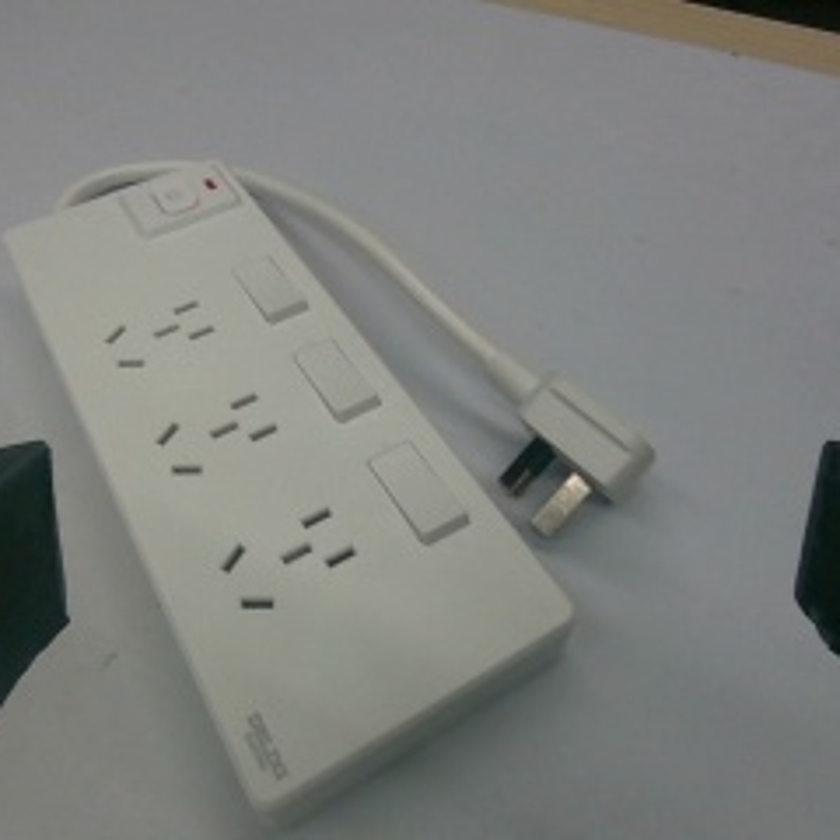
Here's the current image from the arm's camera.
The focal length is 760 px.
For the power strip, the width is 8 cm.
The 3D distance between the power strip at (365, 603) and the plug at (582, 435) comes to 7 cm.
